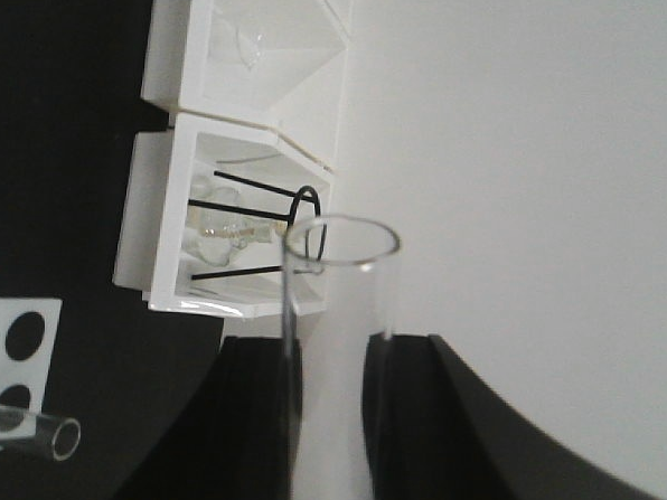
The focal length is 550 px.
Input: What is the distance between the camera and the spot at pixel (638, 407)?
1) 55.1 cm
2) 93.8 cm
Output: 1
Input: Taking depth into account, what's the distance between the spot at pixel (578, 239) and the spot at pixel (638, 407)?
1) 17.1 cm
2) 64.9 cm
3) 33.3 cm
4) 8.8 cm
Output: 1
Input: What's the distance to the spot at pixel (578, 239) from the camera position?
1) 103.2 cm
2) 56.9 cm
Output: 2
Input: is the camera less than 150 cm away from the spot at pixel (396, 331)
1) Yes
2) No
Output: 1
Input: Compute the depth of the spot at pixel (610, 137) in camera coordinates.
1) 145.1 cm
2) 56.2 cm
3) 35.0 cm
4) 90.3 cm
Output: 2
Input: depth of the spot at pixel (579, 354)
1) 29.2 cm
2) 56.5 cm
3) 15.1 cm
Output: 2
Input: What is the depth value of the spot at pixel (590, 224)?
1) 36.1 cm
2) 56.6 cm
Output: 2
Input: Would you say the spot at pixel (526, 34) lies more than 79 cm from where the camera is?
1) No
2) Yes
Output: 1
